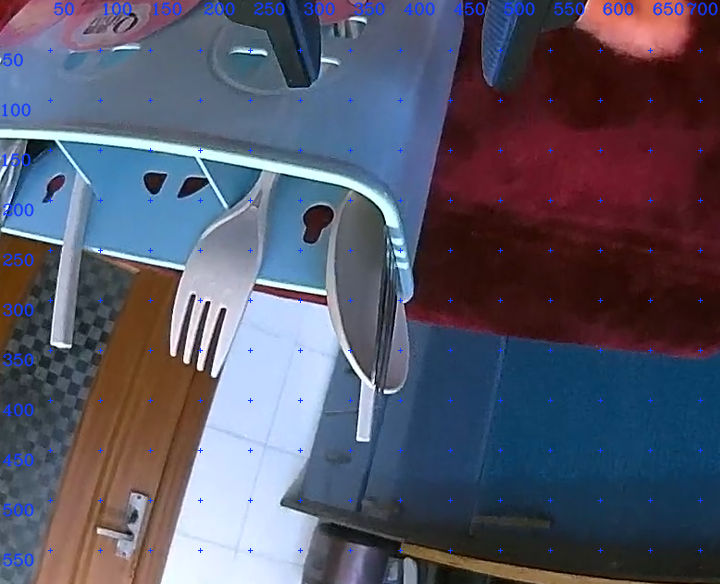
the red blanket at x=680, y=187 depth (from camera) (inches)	9.2
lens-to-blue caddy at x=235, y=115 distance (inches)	5.0
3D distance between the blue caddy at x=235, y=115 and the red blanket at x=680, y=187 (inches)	8.2
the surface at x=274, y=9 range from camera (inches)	3.3
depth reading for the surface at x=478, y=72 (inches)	8.4
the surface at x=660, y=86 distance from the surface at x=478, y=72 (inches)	3.0
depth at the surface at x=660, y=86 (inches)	7.6
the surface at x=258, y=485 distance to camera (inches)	56.6
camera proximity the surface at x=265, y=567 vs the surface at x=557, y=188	surface at x=557, y=188
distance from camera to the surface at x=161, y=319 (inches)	56.9
